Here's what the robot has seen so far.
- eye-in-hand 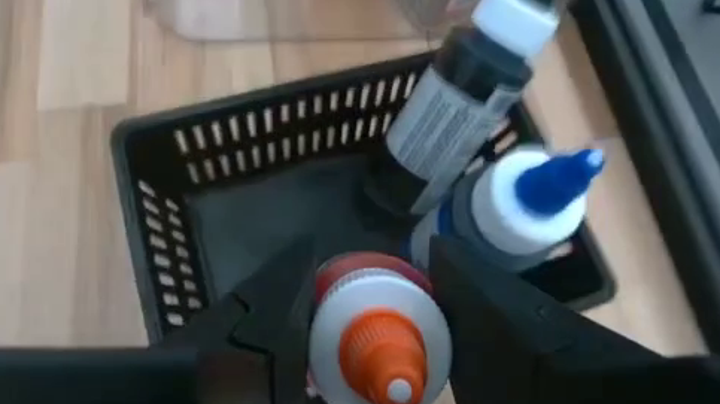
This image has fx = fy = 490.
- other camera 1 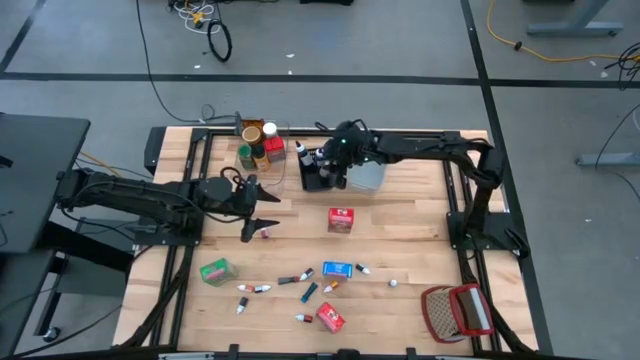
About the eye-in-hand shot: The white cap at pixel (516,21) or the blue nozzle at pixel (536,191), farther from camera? the white cap
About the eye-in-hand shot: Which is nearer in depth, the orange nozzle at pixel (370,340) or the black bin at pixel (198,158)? the orange nozzle
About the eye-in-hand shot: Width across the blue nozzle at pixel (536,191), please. about 1.2 cm
